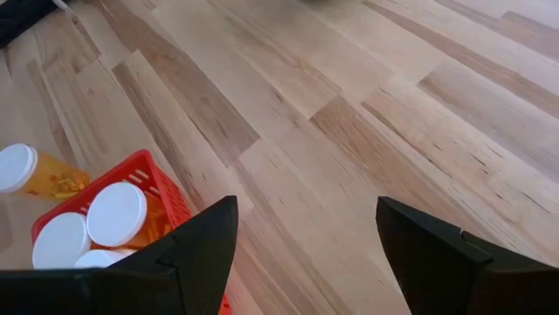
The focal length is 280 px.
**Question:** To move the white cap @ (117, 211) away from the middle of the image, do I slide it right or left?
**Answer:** left

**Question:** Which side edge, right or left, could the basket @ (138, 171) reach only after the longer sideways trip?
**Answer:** right

